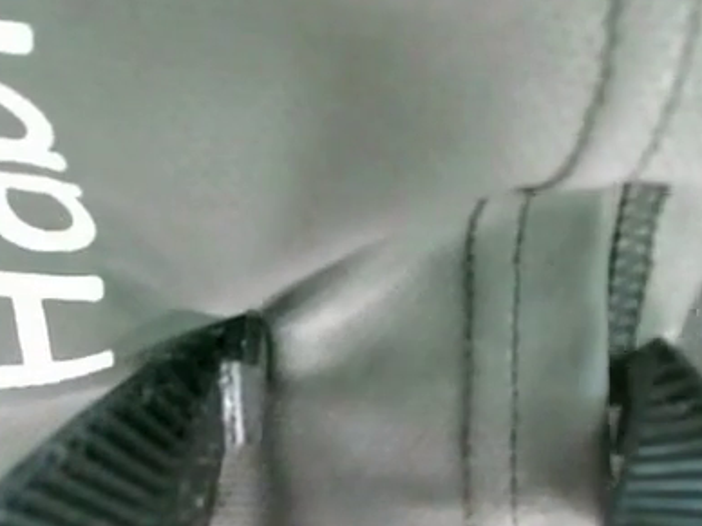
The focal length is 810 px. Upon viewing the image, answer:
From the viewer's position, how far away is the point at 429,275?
114 mm

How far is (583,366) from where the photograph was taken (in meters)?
0.11

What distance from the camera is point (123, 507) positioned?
9.3 centimetres

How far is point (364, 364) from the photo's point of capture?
0.398 feet

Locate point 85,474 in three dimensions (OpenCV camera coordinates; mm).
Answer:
(-31, 25, 96)

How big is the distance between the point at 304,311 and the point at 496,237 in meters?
0.03

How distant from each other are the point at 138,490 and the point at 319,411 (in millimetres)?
35

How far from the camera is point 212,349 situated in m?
0.12

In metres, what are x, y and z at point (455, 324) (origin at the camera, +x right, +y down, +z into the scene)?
(0.015, 0.009, 0.116)

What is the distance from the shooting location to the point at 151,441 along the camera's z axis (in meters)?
0.10

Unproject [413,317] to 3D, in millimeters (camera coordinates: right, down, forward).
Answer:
(9, 8, 117)

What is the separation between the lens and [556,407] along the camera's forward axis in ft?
0.38

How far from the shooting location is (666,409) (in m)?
0.10

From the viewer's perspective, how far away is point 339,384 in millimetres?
123
